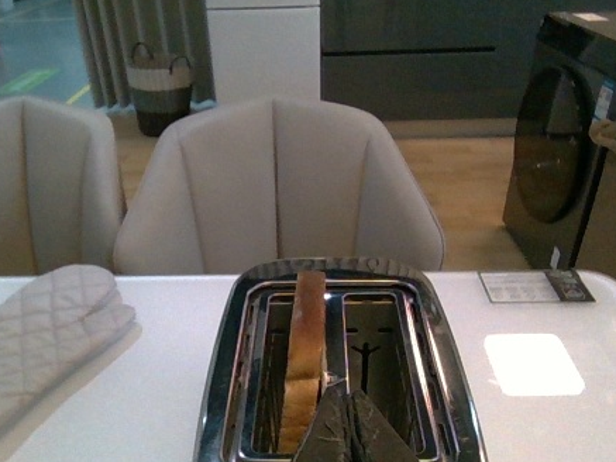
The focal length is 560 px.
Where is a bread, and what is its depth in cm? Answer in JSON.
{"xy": [300, 354], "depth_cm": 31.6}
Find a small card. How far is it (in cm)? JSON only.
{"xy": [533, 288], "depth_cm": 73.4}
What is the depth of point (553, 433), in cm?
54.2
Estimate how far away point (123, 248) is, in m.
0.83
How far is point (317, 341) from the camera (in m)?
0.32
